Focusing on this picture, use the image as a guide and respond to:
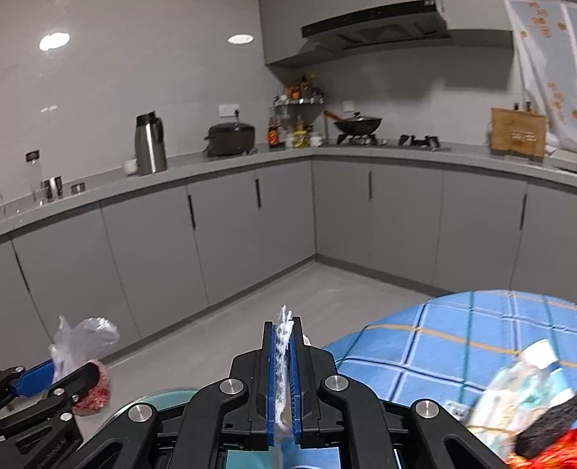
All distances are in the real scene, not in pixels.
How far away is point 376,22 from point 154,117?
129.0 cm

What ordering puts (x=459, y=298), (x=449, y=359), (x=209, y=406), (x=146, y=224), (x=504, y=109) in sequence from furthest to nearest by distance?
(x=504, y=109)
(x=146, y=224)
(x=459, y=298)
(x=449, y=359)
(x=209, y=406)

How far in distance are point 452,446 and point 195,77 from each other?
2.077m

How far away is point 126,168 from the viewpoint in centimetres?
129.2

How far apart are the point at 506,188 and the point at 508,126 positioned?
54.3cm

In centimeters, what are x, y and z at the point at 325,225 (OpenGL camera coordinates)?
(23.4, 5.6, -186.5)

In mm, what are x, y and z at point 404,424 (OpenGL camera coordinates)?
(32, -51, -63)

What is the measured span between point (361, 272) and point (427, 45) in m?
1.596

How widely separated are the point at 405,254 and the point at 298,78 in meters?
1.687

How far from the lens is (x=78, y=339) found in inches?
5.53

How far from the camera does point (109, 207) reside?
977mm

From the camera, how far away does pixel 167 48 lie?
1.486 m

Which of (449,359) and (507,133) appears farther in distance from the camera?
(507,133)

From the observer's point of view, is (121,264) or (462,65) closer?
(121,264)

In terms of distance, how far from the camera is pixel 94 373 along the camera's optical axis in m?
0.154

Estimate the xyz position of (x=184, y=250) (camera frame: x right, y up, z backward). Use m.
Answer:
(-0.467, -0.067, -1.267)

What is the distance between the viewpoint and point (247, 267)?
5.158ft

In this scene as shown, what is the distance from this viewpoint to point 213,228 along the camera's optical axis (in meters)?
1.364

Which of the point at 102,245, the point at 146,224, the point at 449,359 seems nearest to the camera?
the point at 449,359

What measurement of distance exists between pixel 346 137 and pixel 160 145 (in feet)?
3.911

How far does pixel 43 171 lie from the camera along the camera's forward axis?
1130mm

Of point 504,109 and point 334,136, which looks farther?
point 334,136

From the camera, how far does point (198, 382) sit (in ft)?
3.384
